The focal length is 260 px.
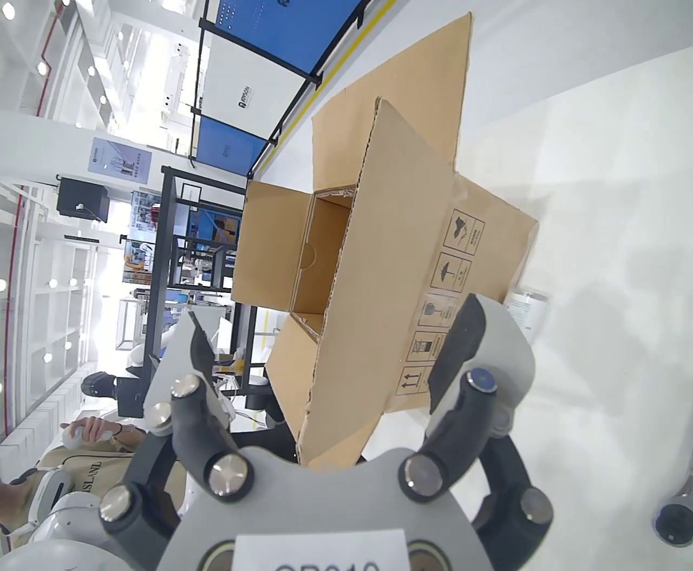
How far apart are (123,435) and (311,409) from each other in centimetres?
100.7

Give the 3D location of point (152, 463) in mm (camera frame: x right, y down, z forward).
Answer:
(-52, 51, 69)

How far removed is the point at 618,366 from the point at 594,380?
0.98 inches

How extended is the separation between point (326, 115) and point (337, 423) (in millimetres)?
395

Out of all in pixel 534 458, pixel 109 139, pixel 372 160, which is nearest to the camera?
pixel 372 160

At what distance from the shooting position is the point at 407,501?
53 mm

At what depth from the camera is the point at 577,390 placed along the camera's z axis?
0.248 metres

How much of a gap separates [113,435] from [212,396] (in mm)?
1047

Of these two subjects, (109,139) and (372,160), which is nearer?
(372,160)

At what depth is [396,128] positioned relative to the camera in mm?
143

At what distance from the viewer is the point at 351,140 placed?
324 millimetres

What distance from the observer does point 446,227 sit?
22.4 centimetres

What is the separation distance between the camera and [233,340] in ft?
3.943

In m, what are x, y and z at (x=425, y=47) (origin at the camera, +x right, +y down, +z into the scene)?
(0.077, -0.217, 0.228)

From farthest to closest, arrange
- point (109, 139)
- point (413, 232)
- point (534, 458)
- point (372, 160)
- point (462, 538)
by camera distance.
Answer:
point (109, 139)
point (534, 458)
point (413, 232)
point (372, 160)
point (462, 538)

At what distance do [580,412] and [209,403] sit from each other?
0.335 meters

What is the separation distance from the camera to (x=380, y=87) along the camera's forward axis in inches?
10.73

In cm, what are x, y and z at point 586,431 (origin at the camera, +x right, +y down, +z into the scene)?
(23.8, 14.7, 23.7)

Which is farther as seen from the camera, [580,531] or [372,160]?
[580,531]

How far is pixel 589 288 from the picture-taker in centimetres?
24.7

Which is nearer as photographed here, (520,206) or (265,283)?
(520,206)

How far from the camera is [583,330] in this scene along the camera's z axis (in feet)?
0.814

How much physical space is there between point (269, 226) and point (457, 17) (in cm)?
170.5
